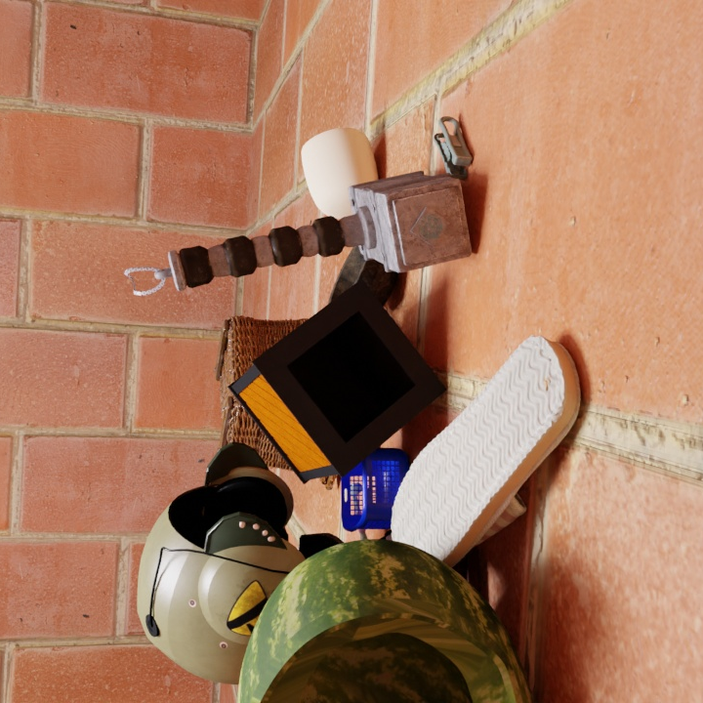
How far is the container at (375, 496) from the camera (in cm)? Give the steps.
Edges: (382, 448), (356, 531)
Real size ≈ 10.1 cm
Size in pixels = √((382 − 356)² + (531 − 448)²) = 87 px
Focal length ≈ 900 px
Distance from the camera = focal length × real size / size in pixels = 900 × 10.1 / 87 = 104.5 cm
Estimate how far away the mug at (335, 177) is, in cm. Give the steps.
Edges: (338, 127), (338, 219)
Real size ≈ 12.6 cm
Size in pixels = 219 − 127 = 92 px
Distance from the camera = focal length × real size / size in pixels = 900 × 12.6 / 92 = 123.3 cm
